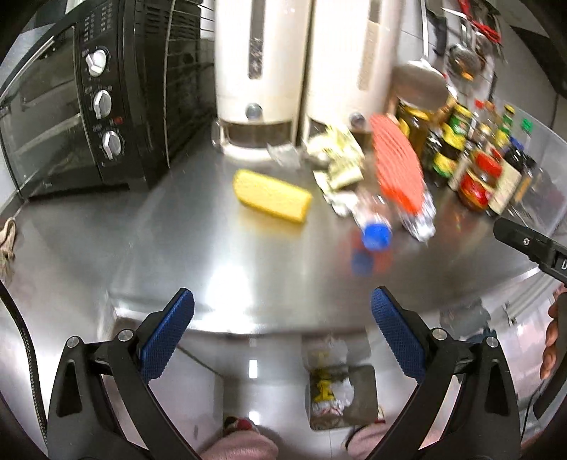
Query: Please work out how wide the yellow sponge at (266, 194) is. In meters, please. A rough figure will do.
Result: 0.04
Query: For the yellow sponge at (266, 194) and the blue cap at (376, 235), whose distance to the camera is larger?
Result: yellow sponge
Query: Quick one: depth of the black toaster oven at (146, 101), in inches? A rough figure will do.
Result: 9
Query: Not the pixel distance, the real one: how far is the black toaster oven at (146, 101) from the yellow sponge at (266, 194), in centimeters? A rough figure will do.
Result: 23
